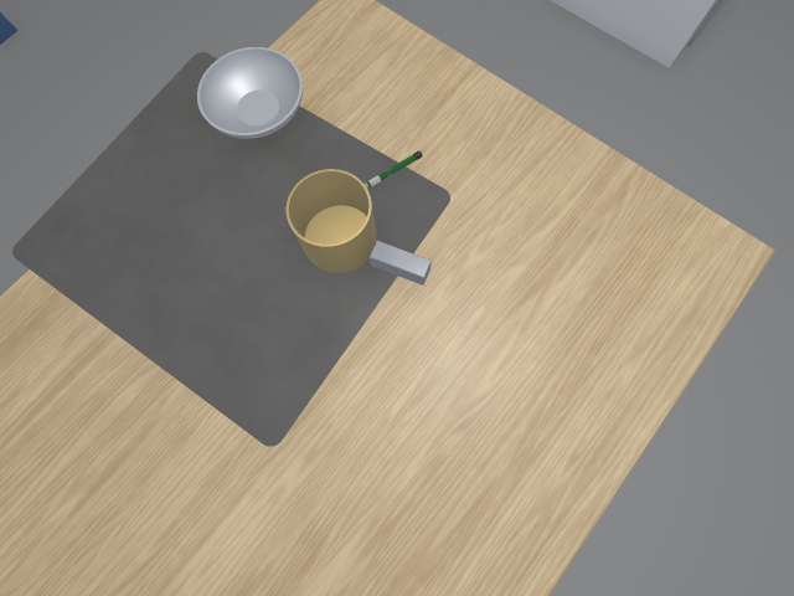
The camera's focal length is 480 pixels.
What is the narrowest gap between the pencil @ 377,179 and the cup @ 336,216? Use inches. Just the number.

0.5

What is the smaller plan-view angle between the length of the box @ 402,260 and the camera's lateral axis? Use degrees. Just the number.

23

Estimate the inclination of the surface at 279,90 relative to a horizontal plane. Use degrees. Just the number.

27

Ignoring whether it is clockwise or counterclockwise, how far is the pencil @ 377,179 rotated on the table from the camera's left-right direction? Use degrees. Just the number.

33

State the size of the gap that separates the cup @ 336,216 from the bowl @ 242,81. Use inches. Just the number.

3.9

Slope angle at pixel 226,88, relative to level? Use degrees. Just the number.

34

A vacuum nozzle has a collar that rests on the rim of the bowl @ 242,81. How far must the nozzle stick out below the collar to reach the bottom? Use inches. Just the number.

1.2

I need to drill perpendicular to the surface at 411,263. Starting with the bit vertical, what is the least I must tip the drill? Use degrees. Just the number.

1

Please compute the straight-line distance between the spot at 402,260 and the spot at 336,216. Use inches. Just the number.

4.0

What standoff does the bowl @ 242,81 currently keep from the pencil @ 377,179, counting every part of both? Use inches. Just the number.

4.4

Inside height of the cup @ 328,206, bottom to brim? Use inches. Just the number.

2.8

